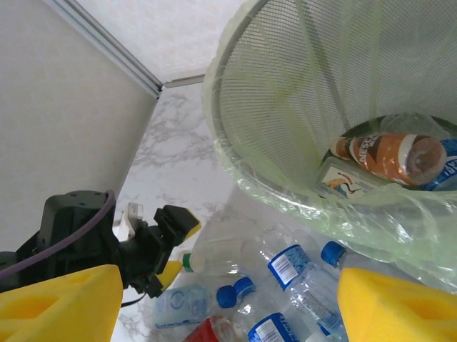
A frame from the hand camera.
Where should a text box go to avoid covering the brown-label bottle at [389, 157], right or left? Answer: Left.
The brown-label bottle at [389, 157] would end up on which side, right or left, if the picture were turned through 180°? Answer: Left.
